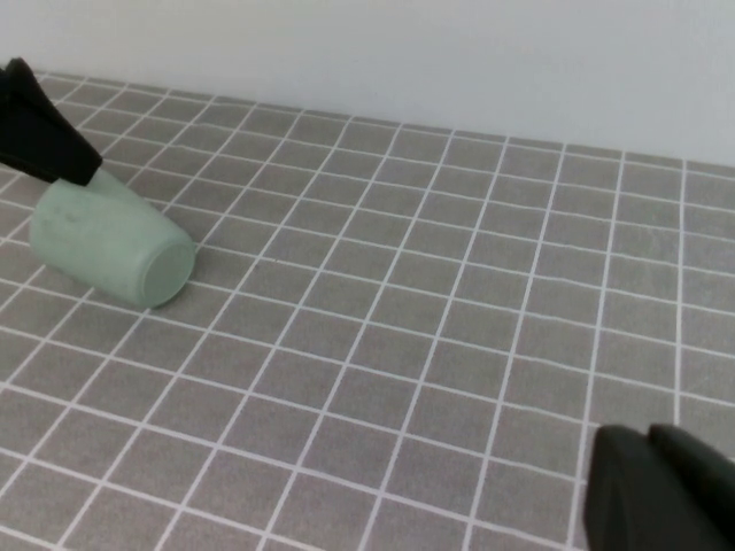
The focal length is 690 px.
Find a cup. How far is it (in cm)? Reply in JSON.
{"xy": [98, 232], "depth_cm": 45.5}
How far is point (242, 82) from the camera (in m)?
0.69
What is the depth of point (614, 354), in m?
0.46
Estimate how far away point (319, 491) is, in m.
0.38
